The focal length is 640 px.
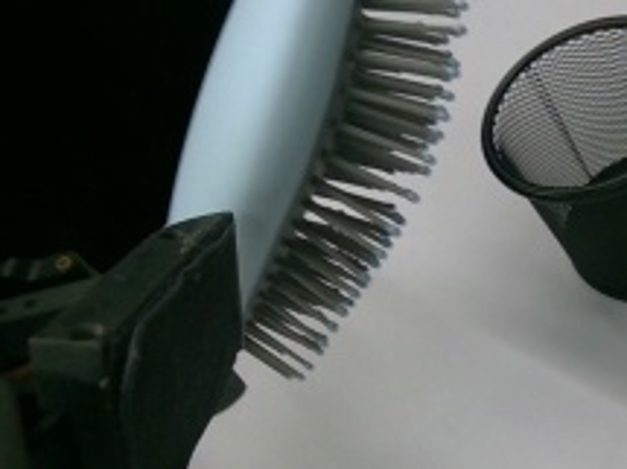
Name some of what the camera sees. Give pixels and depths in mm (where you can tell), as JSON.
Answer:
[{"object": "mesh cup", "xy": [619, 155]}, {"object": "table", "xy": [511, 441], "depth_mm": 283}, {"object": "hairbrush", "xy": [269, 88]}]

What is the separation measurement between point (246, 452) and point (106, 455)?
0.33 meters

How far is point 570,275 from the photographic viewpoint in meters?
0.30

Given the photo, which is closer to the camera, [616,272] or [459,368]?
[616,272]

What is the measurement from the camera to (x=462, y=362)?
1.048 ft

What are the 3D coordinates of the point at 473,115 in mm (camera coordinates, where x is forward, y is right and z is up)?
(404, 105, 79)

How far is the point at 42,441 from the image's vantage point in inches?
2.63

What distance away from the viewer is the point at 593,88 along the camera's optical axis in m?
0.26

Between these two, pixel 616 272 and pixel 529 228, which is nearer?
pixel 616 272

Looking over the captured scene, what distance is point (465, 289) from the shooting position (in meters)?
0.34

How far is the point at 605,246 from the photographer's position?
0.24 m

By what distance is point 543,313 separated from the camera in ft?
0.99

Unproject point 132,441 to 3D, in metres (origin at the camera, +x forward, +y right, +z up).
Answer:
(0.071, -0.018, -0.021)

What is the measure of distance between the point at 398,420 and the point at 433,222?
11.9 centimetres

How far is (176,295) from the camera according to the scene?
7.9 cm

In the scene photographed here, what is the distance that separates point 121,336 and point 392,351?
294 mm

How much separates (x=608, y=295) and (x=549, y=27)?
0.683 ft

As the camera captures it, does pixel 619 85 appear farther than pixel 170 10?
No
